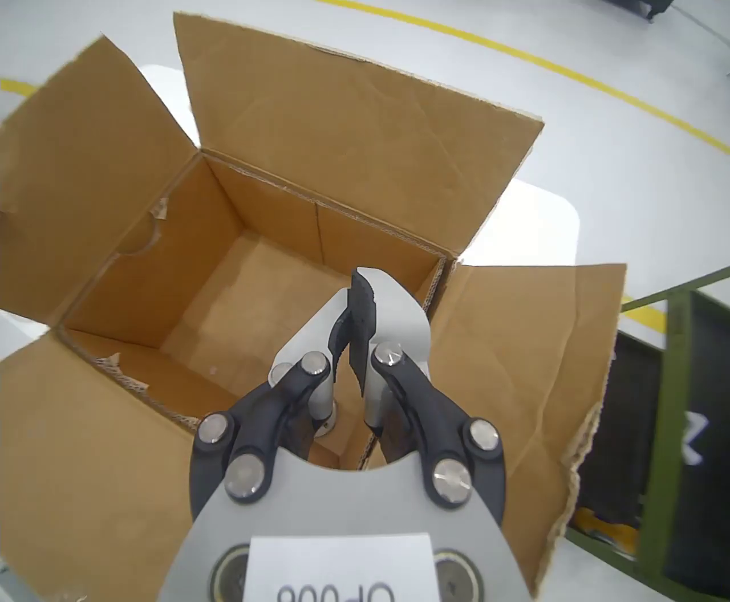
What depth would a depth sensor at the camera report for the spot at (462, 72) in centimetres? 148.9cm
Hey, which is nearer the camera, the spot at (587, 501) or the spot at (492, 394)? The spot at (492, 394)
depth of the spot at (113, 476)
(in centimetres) 18.8cm
